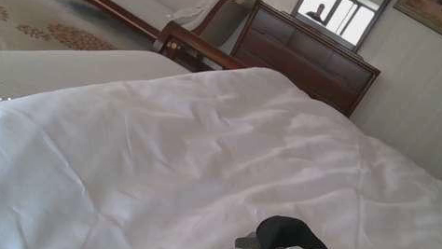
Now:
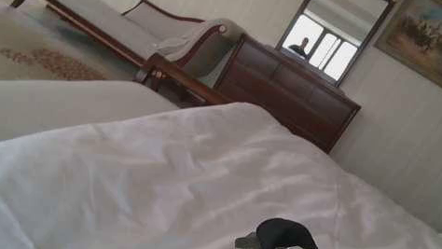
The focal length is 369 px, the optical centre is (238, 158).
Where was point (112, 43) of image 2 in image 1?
[126, 16]
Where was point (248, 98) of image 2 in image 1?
[265, 65]
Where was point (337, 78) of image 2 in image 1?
[354, 43]
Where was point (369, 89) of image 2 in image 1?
[389, 54]
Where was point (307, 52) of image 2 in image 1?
[323, 19]
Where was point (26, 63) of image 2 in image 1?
[43, 39]
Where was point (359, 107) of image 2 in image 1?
[379, 72]
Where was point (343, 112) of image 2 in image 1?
[362, 77]
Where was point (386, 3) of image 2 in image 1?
out of view
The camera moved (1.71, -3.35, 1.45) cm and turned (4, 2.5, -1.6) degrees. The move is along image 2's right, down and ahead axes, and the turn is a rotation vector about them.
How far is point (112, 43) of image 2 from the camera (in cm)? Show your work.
Match in image 1: (126, 16)
Lens distortion: small
Without the rotation = (126, 16) rotated by (-4, -2.5, 1.6) degrees = (115, 40)
Disparity in x = 115 - 112 = 3 px, too small to triangulate
Estimated depth ≈ 298.0 cm
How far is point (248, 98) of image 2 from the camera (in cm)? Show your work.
Match in image 1: (265, 65)
Lens distortion: small
Without the rotation = (265, 65) rotated by (-4, -2.5, 1.6) degrees = (251, 93)
Disparity in y = 93 - 98 = -5 px, too small to triangulate
Estimated depth ≈ 308.8 cm
